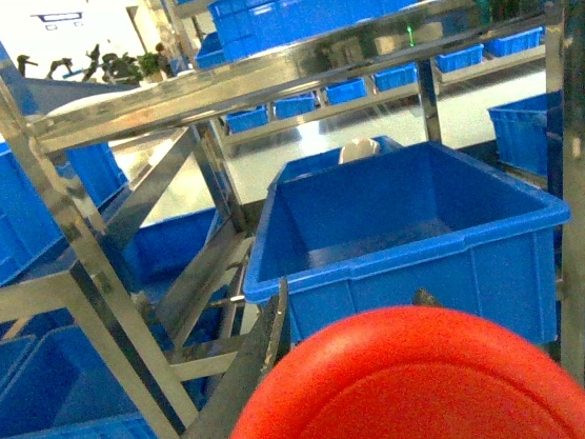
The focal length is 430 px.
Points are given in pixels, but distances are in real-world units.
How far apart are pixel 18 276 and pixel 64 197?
7.36 inches

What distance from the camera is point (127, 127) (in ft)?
1.676

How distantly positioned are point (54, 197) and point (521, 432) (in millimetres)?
603

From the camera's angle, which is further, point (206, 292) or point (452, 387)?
point (206, 292)

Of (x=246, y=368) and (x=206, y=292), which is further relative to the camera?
(x=206, y=292)

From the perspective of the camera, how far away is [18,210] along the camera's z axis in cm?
66.9

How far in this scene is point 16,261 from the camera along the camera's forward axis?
0.648m

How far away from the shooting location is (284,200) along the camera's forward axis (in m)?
0.886

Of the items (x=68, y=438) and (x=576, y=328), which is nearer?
(x=576, y=328)

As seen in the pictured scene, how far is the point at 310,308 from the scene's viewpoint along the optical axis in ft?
1.497

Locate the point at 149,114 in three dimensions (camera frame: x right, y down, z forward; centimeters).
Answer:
(-16.6, -12.3, 50.1)

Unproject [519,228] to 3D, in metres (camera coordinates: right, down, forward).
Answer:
(0.224, 0.009, 0.408)

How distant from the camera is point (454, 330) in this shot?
0.228 ft

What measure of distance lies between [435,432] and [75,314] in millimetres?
686

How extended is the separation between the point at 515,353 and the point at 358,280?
1.233 ft

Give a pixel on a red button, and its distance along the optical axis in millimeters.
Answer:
(429, 386), 68 millimeters

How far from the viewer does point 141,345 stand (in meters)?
0.670

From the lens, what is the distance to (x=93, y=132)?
0.520m
